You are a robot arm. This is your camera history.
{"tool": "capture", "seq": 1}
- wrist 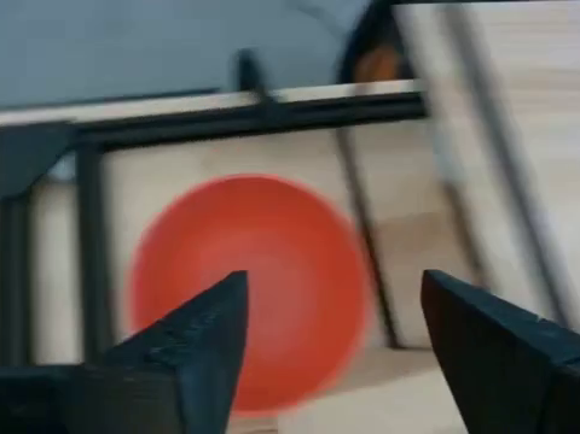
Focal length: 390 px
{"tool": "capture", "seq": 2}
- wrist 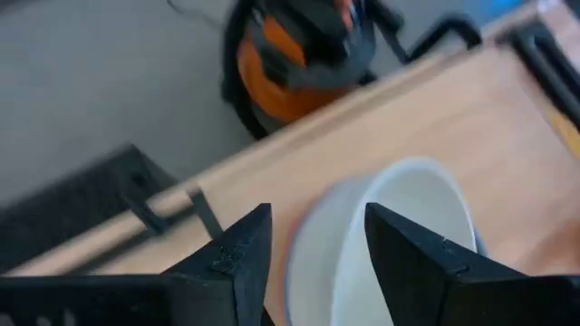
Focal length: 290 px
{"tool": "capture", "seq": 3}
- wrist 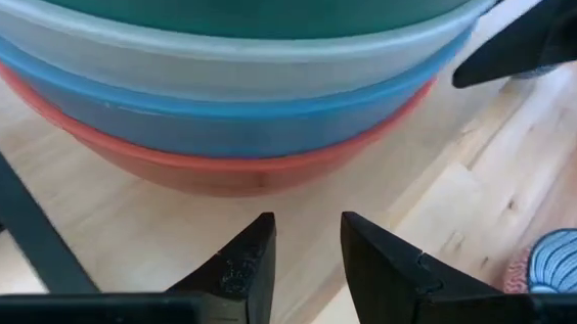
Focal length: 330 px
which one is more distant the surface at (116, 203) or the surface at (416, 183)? the surface at (416, 183)
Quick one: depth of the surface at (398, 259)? about 0.072 m
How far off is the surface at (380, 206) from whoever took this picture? about 0.331 m
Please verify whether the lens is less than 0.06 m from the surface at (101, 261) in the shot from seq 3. no
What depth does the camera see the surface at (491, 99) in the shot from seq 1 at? about 0.221 m
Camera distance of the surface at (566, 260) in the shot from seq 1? about 0.193 m
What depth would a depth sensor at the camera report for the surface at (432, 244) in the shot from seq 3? about 0.320 m
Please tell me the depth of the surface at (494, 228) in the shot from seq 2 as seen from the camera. about 0.309 m
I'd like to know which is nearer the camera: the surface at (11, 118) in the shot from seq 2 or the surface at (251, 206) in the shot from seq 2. the surface at (251, 206) in the shot from seq 2
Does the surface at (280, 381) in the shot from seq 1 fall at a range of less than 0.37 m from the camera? yes
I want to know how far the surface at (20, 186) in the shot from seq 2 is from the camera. about 1.121 m
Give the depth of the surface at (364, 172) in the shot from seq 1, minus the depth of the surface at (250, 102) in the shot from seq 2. -0.821 m
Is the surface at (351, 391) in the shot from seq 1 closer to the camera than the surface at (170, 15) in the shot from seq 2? yes
